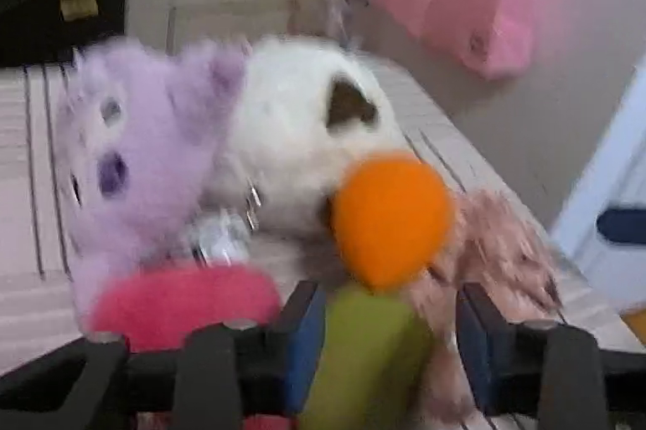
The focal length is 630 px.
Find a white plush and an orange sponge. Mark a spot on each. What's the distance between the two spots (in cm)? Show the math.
White plush: at (284, 151), depth ≈ 20.9 cm
Orange sponge: at (390, 207), depth ≈ 19.6 cm
Difference across the image ≈ 4.0 cm
Depth difference = 20.9 - 19.6 = 1.3 cm
Total distance = √(difference across the image² + depth difference²) = √(4.0² + 1.3²) = 4.2 cm
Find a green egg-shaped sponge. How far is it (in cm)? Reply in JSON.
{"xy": [377, 343], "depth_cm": 17.6}
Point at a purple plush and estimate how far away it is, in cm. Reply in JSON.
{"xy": [144, 120], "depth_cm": 18.8}
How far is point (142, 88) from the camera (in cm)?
19.1
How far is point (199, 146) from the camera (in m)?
0.194
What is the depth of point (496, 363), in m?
0.109
